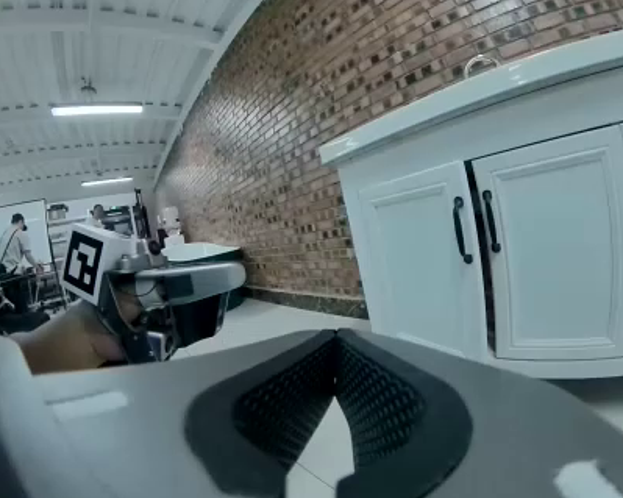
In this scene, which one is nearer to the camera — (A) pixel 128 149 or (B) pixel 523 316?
(B) pixel 523 316

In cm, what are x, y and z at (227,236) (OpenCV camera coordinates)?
(-89.5, -12.1, 246.8)

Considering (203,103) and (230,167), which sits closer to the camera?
(230,167)

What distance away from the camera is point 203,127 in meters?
2.430

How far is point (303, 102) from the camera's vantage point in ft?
4.048

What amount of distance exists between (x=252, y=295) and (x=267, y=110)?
5.352 ft

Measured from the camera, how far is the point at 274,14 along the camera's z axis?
3.981 ft

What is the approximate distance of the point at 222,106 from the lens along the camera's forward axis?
198.4 centimetres

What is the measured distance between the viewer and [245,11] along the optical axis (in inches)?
56.00

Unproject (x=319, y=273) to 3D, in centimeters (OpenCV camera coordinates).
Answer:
(4.9, 16.0, 151.0)

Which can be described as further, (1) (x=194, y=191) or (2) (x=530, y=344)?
(1) (x=194, y=191)

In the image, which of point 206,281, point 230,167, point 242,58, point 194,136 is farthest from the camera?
point 194,136

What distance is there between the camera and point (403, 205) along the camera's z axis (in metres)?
0.520

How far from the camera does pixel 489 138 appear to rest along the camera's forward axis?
346 mm

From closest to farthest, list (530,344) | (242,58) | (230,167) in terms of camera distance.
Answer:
1. (530,344)
2. (242,58)
3. (230,167)

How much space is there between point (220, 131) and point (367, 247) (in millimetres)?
2129

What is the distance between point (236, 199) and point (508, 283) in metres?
2.096

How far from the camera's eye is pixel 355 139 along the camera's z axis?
1.718ft

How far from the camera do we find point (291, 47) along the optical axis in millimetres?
1184

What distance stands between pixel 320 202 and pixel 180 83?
2911mm

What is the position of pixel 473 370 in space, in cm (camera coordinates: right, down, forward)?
(5.6, 4.5, 6.9)

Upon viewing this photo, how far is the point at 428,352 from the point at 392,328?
1.977 ft

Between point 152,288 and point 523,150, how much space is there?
0.579 m
